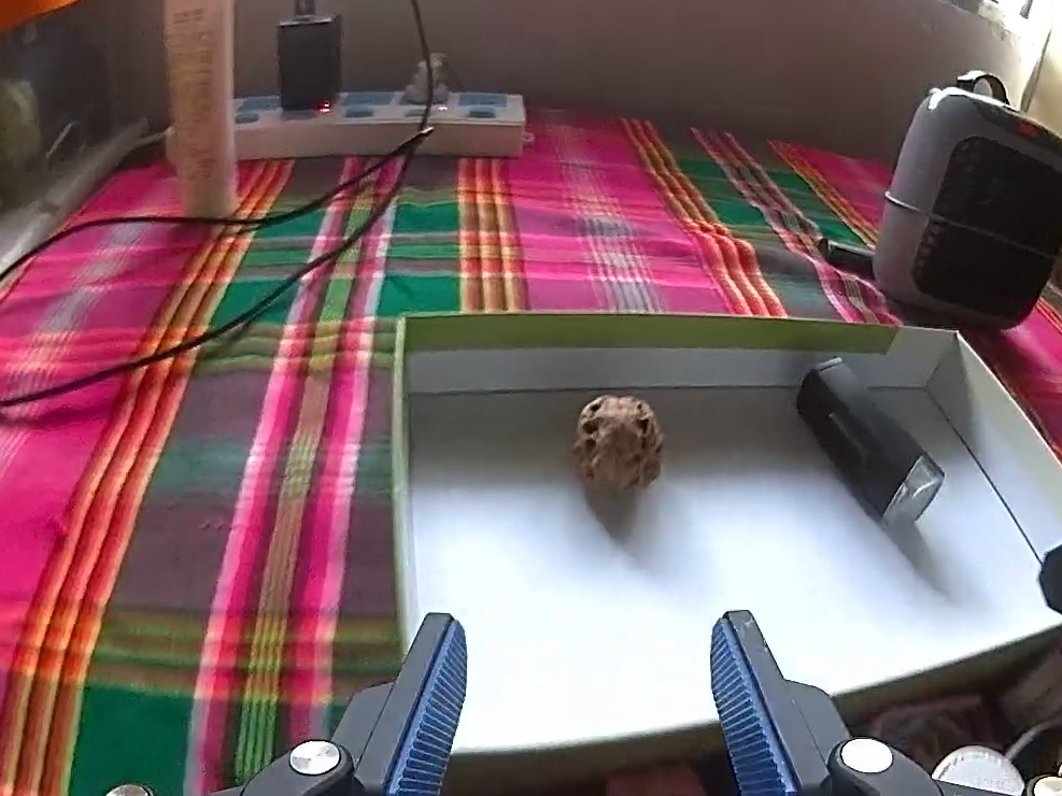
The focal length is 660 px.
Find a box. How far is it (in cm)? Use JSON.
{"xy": [584, 600], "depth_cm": 18.7}
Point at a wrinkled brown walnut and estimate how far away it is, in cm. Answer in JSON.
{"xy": [620, 444], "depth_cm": 20.2}
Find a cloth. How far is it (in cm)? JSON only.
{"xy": [142, 576], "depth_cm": 16.7}
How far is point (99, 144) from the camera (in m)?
0.391
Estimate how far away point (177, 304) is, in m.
0.253
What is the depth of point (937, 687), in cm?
15.8
